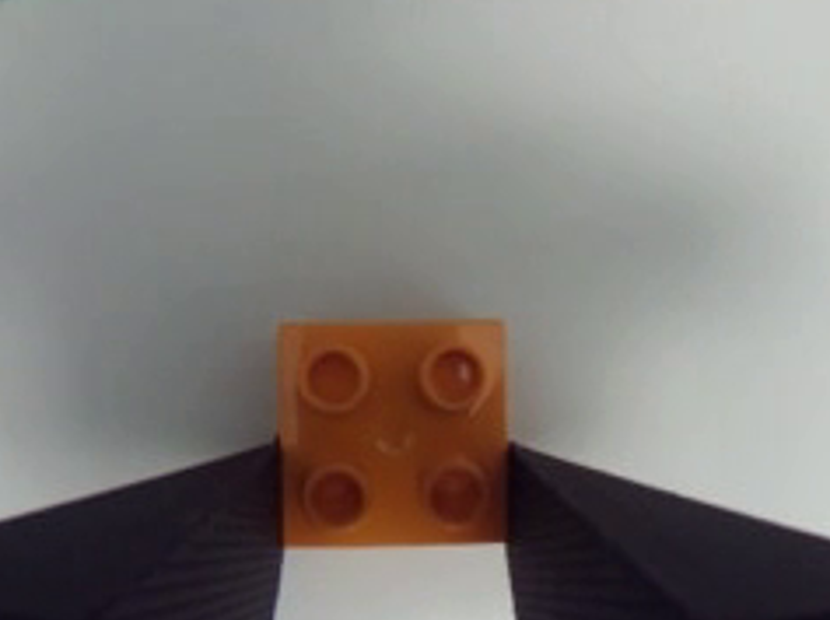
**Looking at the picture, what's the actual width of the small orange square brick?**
1.3 in

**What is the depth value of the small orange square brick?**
4.3 in

